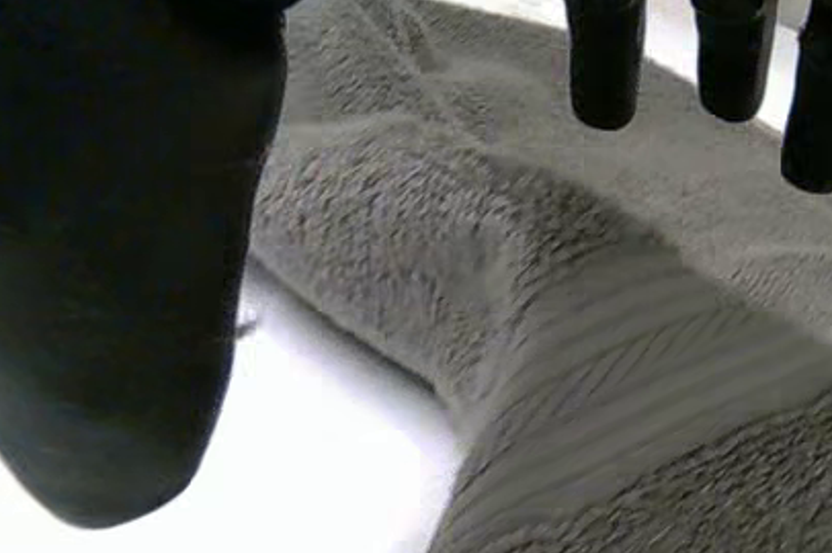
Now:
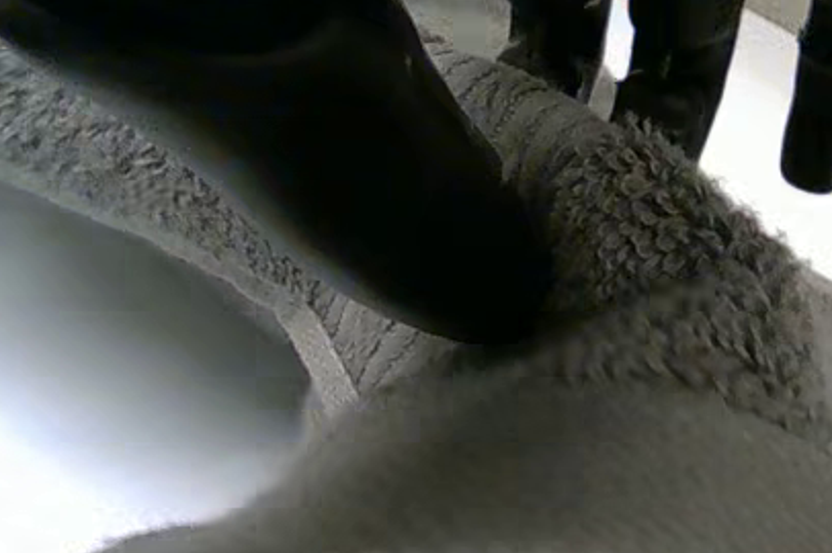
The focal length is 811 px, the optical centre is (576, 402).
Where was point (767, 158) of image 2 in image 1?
hidden
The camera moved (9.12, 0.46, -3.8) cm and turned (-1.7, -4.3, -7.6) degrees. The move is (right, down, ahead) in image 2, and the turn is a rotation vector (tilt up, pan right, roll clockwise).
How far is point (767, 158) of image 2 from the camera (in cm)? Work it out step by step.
In image 1: hidden, so can't triangulate
Depth ≈ 56.9 cm
